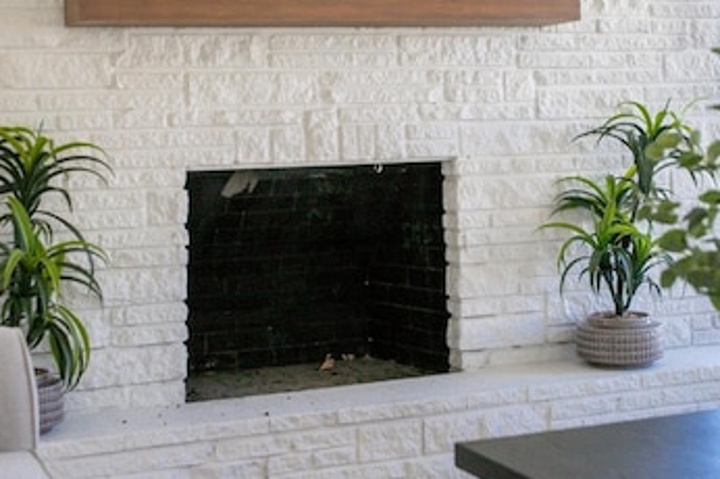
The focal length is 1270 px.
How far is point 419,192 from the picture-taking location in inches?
158

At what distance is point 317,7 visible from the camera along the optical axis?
3425 millimetres

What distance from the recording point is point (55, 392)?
3.18 metres

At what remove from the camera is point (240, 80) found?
11.7ft

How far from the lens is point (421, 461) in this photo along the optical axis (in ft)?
11.8

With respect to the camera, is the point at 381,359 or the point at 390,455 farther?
the point at 381,359

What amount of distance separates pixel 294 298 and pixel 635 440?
2.02 m

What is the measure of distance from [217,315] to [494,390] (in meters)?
0.90

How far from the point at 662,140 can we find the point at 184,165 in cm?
188

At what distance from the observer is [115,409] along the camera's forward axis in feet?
11.3

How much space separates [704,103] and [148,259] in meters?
1.96

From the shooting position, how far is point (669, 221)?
72.5 inches

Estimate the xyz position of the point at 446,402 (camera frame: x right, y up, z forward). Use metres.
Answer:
(0.24, -0.46, 3.61)

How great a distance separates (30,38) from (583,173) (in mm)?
1781

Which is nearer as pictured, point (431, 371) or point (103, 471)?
point (103, 471)

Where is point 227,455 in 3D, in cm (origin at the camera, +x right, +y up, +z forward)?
(-35, -57, 337)

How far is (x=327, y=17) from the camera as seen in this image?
3446 mm

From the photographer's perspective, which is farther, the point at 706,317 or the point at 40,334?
the point at 706,317

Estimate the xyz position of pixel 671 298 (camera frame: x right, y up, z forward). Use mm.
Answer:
(1016, -192, 4223)

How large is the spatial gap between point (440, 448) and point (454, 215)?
72 cm

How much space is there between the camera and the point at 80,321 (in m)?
3.22
